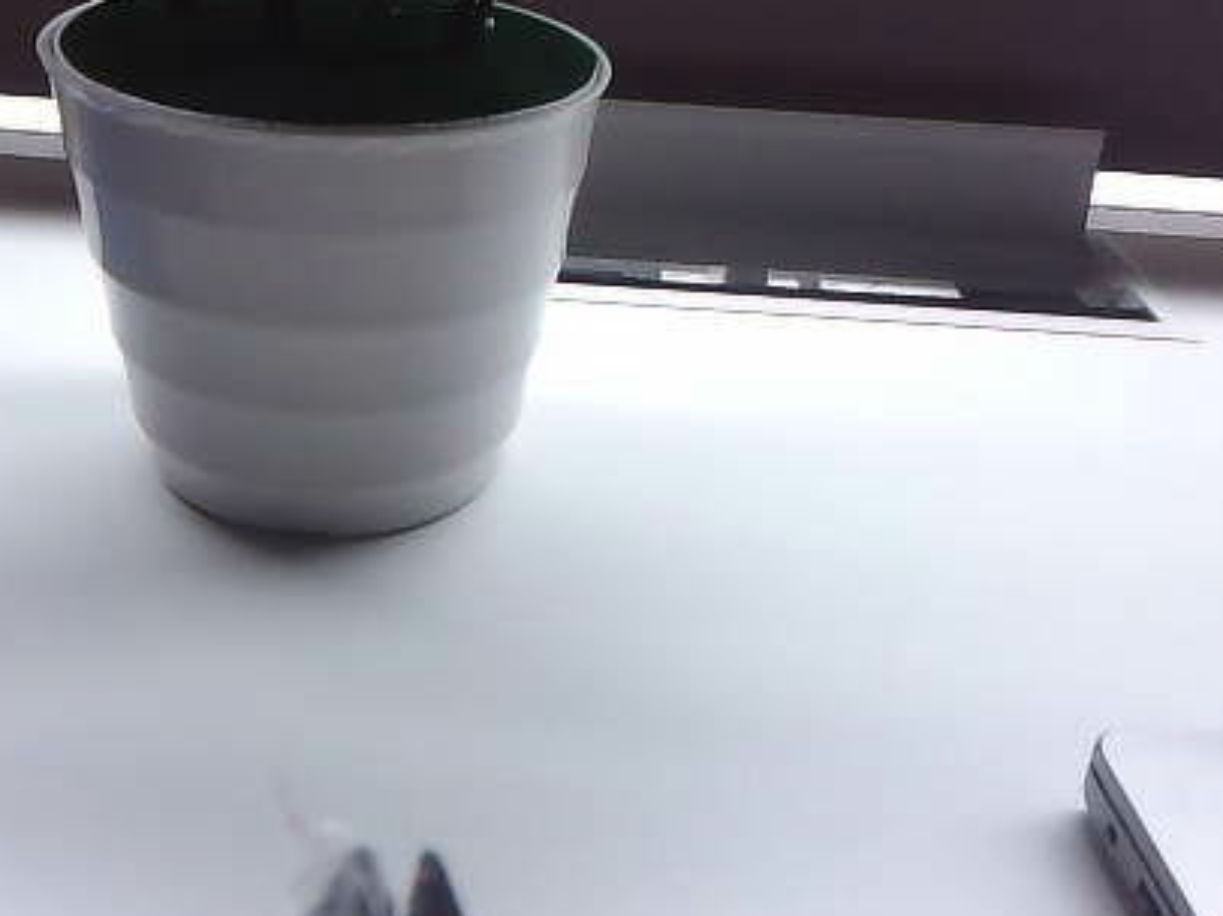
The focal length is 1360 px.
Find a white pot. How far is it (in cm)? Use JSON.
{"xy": [326, 293], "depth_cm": 35.0}
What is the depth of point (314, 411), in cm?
37.1
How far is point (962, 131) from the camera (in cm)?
64.2
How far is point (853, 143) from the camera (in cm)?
64.5
